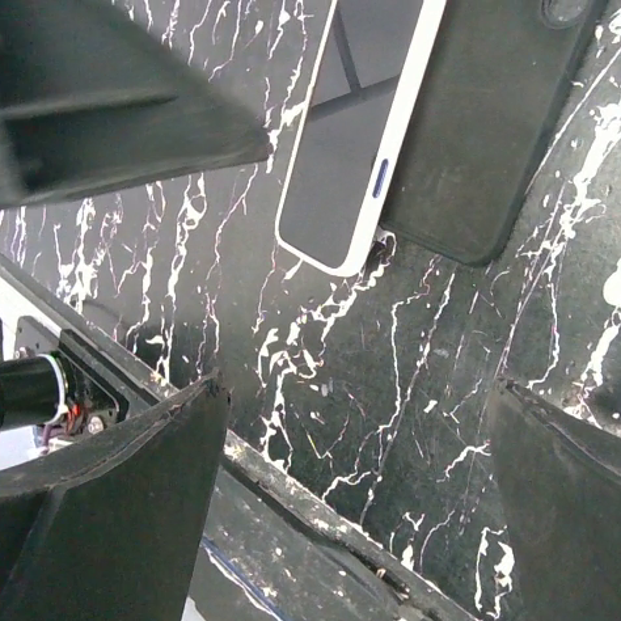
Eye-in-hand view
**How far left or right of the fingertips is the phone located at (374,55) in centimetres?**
0.8 centimetres right

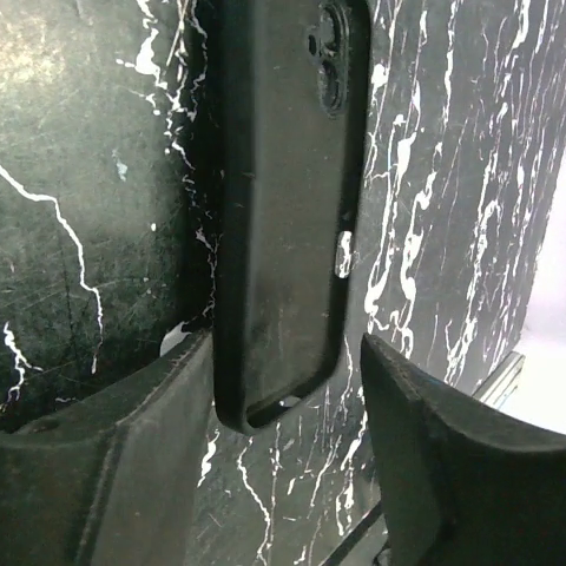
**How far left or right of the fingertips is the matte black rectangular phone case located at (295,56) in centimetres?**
0.2 centimetres right

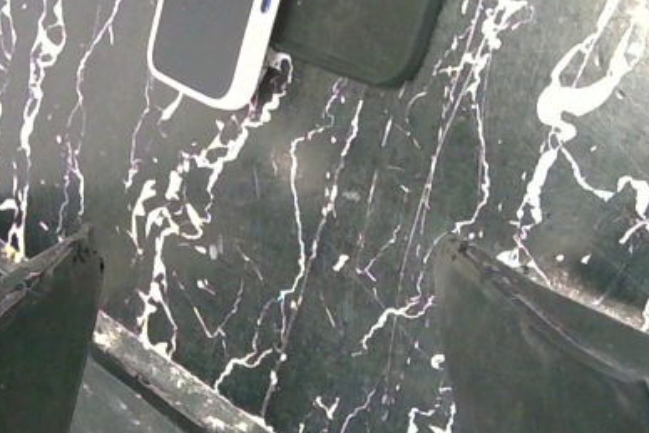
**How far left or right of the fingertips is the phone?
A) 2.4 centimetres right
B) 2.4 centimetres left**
B) 2.4 centimetres left

